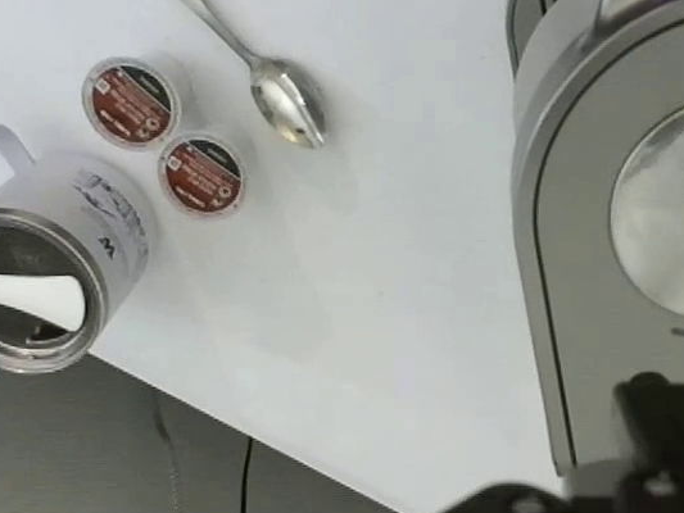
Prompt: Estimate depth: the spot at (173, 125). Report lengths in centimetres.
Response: About 52.6 centimetres

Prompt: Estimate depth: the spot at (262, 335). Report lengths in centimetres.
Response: About 62.7 centimetres

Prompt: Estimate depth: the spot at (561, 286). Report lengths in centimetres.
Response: About 25.2 centimetres

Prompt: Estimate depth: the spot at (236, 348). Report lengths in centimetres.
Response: About 63.4 centimetres

